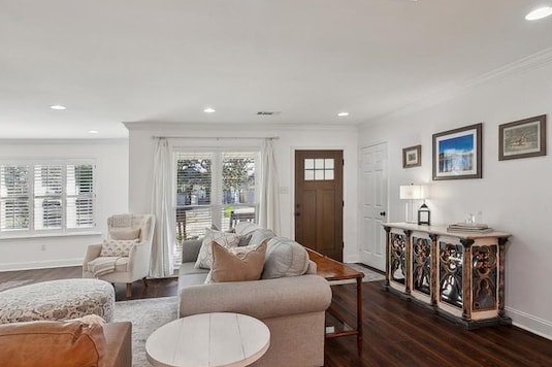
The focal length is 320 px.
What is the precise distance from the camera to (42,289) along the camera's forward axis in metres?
2.64

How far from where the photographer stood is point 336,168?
5.79 meters

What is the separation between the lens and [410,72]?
10.6 ft

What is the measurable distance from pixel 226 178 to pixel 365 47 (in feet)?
10.9

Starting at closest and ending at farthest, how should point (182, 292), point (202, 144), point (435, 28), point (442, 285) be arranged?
point (182, 292), point (435, 28), point (442, 285), point (202, 144)

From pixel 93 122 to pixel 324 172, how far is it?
12.7ft

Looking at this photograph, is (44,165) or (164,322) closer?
(164,322)

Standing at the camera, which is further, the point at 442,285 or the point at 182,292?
the point at 442,285

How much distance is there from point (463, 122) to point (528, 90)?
700 millimetres

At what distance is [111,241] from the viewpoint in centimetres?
423

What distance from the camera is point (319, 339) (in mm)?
2196

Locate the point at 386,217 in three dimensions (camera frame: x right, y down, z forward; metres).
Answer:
(1.70, 0.53, 5.11)

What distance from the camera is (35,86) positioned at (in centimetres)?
318

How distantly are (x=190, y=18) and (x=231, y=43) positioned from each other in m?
0.44

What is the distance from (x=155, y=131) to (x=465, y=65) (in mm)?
4196

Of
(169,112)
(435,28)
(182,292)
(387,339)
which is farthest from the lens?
(169,112)

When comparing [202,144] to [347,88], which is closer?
[347,88]

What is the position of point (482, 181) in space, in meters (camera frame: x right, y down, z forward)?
(2.15, -0.01, 3.51)

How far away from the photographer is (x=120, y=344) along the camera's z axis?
4.58 feet

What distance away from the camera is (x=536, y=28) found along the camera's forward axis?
7.99ft

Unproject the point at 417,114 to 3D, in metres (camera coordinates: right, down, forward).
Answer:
(1.88, -0.92, 4.46)

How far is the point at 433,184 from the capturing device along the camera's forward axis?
417 cm

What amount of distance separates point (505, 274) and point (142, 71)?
3.96 metres
